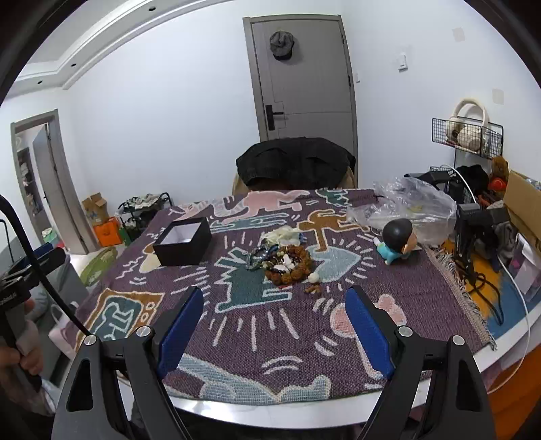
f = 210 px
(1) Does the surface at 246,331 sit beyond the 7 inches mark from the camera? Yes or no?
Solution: Yes
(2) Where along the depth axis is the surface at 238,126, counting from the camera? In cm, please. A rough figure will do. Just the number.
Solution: 165
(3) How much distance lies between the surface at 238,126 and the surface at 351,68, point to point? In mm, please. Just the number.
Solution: 1174
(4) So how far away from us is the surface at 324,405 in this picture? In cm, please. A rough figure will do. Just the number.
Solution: 17
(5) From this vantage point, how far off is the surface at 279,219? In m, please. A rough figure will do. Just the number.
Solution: 0.56
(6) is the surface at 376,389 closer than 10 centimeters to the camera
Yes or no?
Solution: No
